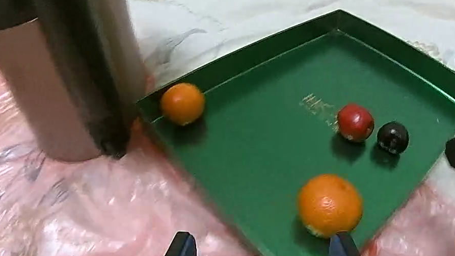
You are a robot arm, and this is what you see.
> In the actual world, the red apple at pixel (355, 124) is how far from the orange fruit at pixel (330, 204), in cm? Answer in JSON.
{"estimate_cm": 9.2}
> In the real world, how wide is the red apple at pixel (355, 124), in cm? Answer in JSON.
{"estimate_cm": 3.3}
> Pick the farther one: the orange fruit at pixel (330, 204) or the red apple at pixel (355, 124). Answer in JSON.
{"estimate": "red apple"}
